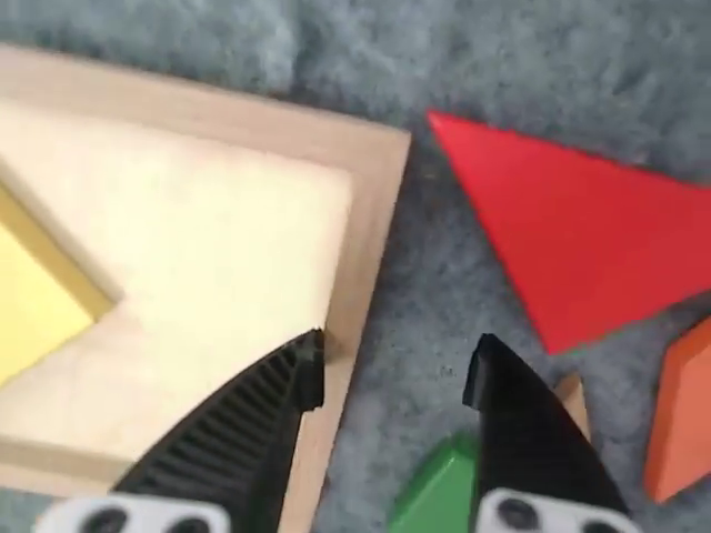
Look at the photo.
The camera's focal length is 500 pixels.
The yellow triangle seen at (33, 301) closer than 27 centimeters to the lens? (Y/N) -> Y
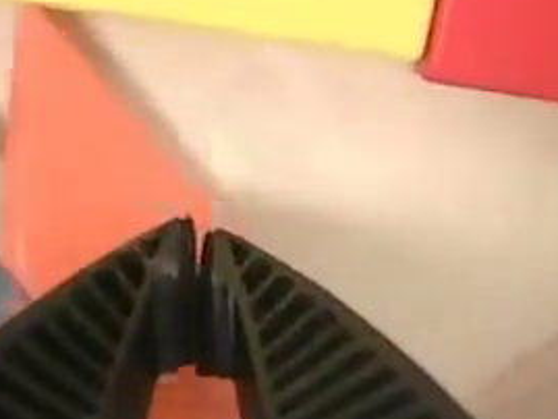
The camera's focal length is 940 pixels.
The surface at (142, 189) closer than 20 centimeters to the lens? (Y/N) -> Y
